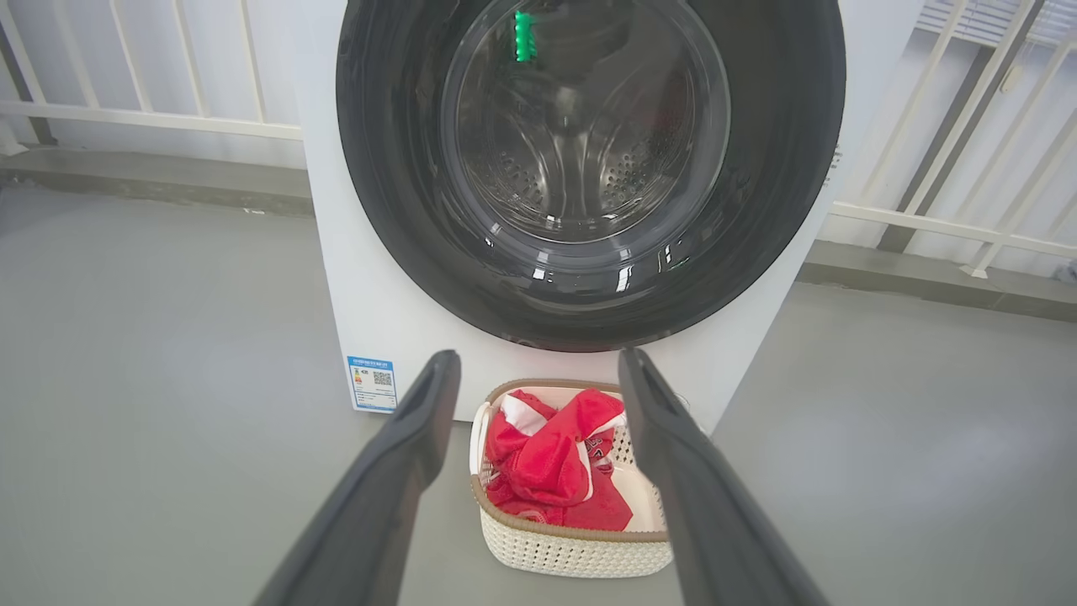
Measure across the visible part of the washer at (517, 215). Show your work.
Real size: about 61.1 cm
Edges: (316, 215), (824, 215)
Size in the image = 824 - 316 = 508 px
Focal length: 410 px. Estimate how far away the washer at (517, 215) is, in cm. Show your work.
Distance from the camera = focal length * real size / size in the image = 410 * 61.1 / 508 = 49.3 cm
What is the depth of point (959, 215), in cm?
146.5
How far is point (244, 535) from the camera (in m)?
0.505
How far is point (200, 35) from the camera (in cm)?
115.3
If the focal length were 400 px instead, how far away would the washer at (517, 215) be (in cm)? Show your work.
Distance from the camera = focal length * real size / size in the image = 400 * 61.1 / 508 = 48.1 cm
